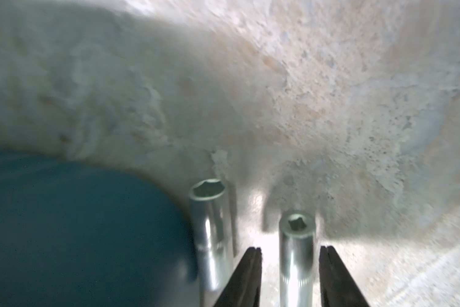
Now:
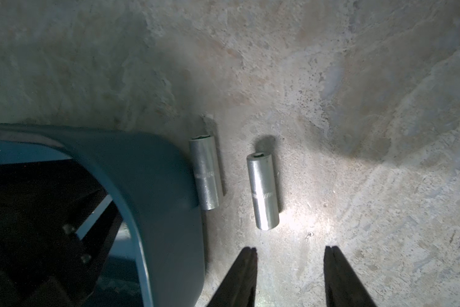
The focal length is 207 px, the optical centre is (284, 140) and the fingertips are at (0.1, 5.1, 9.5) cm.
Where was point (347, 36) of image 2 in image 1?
out of view
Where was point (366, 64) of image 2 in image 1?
out of view
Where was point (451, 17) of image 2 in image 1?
out of view
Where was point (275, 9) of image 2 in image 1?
[356, 4]
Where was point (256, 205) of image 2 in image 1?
[286, 290]
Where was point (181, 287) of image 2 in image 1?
out of view
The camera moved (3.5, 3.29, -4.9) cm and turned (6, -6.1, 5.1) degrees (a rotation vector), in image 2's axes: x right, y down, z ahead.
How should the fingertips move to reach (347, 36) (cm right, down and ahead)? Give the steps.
Match in image 1: out of view, so can't triangulate
Depth ≈ 11.9 cm
Right of the camera ≈ 3.6 cm
Down from the camera ≈ -5.6 cm
From the fingertips = (right, down, depth) - fingertips = (3.6, -5.6, 11.9) - (0.1, 5.1, 9.5) = (3.5, -10.7, 2.4) cm
Between the fingers? no
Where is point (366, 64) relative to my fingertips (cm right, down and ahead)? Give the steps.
Match in image 1: out of view, so can't triangulate
Depth ≈ 12.0 cm
Right of the camera ≈ 4.8 cm
Down from the camera ≈ -4.1 cm
From the fingertips = (right, down, depth) - fingertips = (4.8, -4.1, 12.0) - (0.1, 5.1, 9.5) = (4.7, -9.2, 2.5) cm
Between the fingers? no
